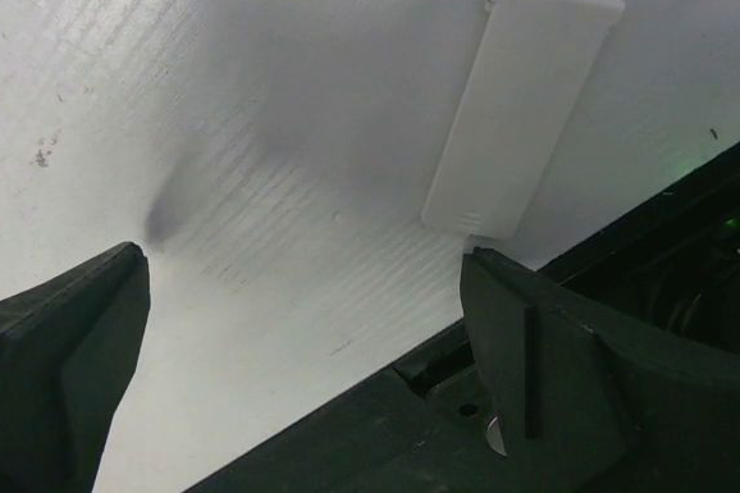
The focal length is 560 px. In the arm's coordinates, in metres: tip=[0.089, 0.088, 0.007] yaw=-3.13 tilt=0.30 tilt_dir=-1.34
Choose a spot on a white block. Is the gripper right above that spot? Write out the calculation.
White block: at (548, 26)
Going straight down, the gripper lands at: (305, 245)
Gap right in the image ~ 0.052 m
Gap up in the image ~ 0.061 m
Image right, in the arm's axes = (cos(yaw), sin(yaw)) = (cos(-3.13), sin(-3.13)) = (-1.000, -0.012)
Image up, in the arm's axes = (-sin(yaw), cos(yaw)) = (0.012, -1.000)
Move = gap right * image right + gap up * image up = 0.052 * (-1.000, -0.012) + 0.061 * (0.012, -1.000) = (-0.051, -0.062) m
Goal = tip + move = (0.089, 0.088) + (-0.051, -0.062) = (0.038, 0.026) m
Length of the move = sqrt((-0.051)**2 + (-0.062)**2) = 0.080 m
Lined up (within 0.02 m)? 0.080 >= 0.02, so no
